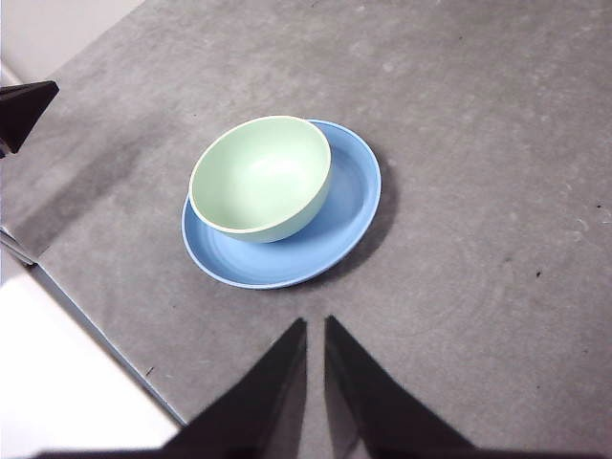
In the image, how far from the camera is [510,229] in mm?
360

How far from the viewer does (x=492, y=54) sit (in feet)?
1.568

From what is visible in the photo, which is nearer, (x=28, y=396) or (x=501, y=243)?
(x=501, y=243)

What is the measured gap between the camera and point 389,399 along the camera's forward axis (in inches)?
3.12

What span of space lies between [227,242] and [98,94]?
37.8cm

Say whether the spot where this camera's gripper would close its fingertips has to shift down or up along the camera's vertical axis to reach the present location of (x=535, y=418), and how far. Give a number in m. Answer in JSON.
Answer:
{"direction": "down", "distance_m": 0.095}

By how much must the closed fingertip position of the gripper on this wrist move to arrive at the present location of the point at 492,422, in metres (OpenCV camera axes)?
(0.119, 0.100, 0.166)

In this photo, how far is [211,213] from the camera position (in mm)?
392

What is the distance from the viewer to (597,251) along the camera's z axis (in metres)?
0.333

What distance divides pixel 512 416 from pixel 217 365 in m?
0.223

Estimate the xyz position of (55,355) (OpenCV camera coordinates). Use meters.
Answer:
(-0.240, 0.119, 0.404)

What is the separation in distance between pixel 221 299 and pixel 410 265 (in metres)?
0.172

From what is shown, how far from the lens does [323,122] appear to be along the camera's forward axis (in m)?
0.448

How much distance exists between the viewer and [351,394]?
8.2 centimetres

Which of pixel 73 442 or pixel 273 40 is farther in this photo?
pixel 273 40

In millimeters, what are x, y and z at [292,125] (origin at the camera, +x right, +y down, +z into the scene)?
(-21, -99, 417)

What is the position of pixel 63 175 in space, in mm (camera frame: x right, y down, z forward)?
(-316, -67, 548)

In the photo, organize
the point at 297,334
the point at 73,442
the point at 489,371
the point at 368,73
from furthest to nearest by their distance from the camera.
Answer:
1. the point at 368,73
2. the point at 73,442
3. the point at 489,371
4. the point at 297,334

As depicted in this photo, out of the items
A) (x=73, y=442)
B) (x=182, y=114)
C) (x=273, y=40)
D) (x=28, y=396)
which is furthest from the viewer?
(x=273, y=40)

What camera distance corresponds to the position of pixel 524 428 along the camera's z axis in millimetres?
283

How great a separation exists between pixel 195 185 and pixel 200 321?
0.126m

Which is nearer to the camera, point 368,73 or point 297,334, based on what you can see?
point 297,334

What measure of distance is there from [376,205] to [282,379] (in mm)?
308

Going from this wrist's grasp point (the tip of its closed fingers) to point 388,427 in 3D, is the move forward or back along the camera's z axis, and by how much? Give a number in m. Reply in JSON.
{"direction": "back", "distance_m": 0.052}

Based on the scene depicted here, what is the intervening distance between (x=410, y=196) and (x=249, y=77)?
29.3 cm

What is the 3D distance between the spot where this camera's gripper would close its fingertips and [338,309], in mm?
239

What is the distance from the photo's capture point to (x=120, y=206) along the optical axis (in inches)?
19.37
